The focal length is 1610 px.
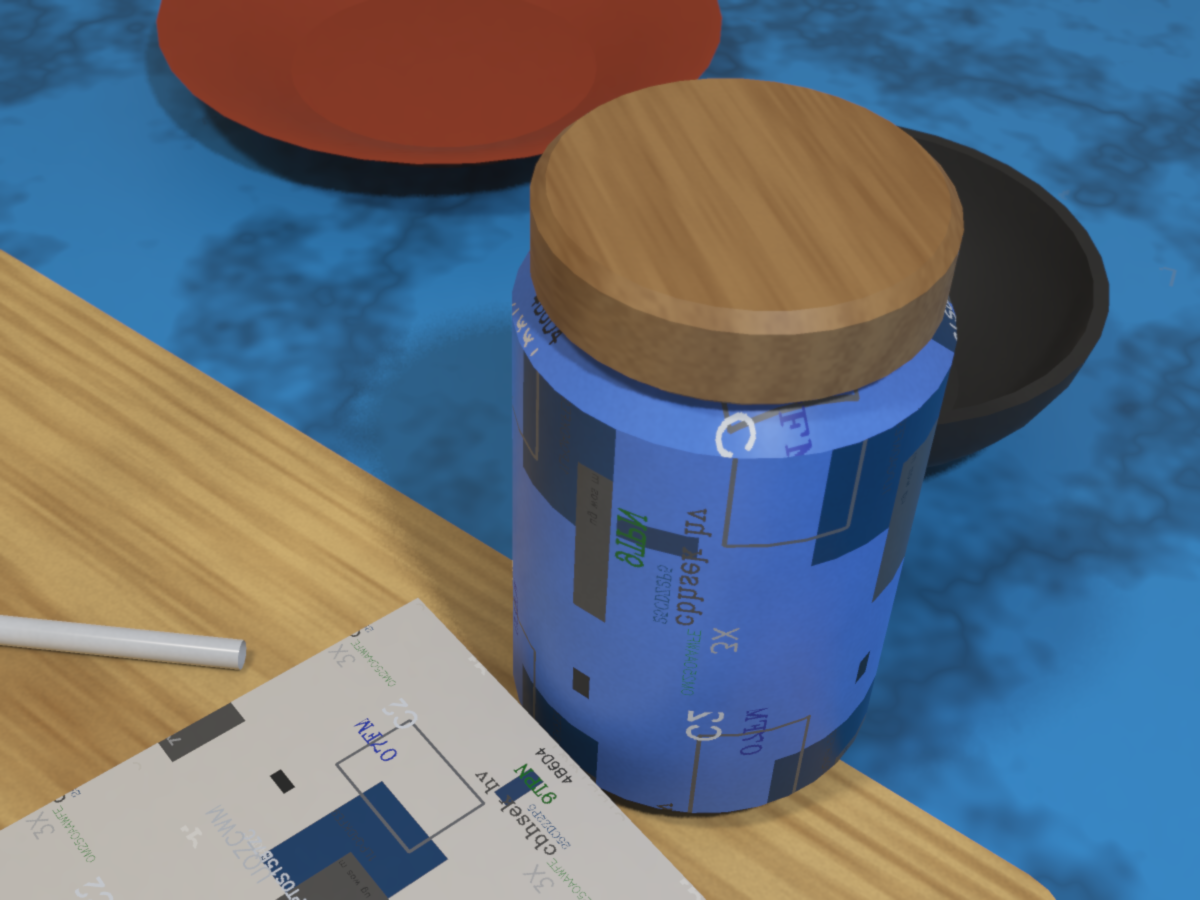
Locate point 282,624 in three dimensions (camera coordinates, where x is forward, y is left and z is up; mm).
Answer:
(289, 57, -31)

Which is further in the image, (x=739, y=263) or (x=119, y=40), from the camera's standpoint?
(x=119, y=40)

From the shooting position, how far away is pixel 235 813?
0.24 meters

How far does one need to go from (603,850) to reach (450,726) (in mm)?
32

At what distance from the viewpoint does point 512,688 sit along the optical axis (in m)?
0.28

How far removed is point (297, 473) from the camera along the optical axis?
31.6 centimetres

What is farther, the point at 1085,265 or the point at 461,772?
the point at 1085,265

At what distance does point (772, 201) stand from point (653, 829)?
0.11 meters

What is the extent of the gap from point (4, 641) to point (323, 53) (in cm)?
20.2

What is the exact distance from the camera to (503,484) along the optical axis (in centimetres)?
31.7

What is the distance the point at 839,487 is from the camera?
0.688ft

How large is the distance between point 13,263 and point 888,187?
22.6 centimetres

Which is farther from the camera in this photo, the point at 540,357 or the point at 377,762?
the point at 377,762

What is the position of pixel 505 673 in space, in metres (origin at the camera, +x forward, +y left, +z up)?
(0.282, 0.017, -0.039)

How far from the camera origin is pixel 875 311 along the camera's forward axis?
7.66 inches

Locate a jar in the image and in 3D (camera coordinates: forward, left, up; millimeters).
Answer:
[721, 430], at (202, -15, 2)

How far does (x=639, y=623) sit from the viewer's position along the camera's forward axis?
0.746ft

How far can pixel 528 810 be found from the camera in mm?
242
